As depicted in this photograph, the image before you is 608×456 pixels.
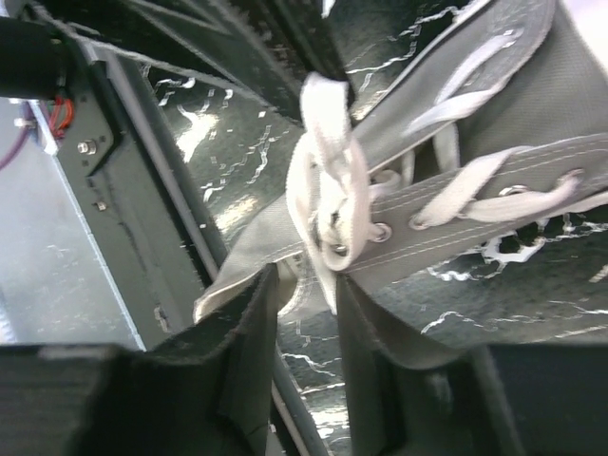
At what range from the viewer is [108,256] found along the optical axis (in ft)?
1.191

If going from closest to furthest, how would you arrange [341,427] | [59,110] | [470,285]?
1. [470,285]
2. [341,427]
3. [59,110]

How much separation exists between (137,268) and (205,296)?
0.186 m

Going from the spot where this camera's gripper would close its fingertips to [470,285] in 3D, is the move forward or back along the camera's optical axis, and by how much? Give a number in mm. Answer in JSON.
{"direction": "forward", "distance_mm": 40}

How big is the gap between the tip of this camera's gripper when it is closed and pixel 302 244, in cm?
4.4

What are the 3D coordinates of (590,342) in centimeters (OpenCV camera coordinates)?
(12.9, 5.0, 16.8)

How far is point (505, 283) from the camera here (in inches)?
7.10

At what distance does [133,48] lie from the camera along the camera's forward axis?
9.9 cm

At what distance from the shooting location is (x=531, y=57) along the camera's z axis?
0.122 m

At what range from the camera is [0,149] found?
445mm

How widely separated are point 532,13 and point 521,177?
0.054 meters

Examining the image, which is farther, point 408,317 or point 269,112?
point 269,112

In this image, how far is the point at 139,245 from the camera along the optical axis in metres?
0.334

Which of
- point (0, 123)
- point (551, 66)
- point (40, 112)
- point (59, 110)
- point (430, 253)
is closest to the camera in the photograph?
point (551, 66)

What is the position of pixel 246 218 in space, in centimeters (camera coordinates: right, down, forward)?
(-4.3, -1.0, 26.2)

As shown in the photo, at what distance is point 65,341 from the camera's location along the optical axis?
1.528 ft

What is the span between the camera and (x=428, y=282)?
20.1 centimetres

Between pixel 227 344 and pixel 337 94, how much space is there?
62mm

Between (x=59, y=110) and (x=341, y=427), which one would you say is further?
(x=59, y=110)

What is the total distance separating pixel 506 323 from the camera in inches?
7.24

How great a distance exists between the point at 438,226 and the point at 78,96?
33.6 cm

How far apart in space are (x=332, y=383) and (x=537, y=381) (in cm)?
23.8

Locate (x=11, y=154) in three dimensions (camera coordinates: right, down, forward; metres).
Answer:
(-0.334, -0.088, 0.415)

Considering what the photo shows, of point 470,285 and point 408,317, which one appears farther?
point 408,317

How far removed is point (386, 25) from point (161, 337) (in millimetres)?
309

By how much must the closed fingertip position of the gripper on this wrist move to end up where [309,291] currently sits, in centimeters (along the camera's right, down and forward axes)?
(0.2, 0.6, 1.3)

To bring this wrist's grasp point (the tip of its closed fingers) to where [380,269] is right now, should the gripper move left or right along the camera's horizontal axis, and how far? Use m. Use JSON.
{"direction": "right", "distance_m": 0.032}
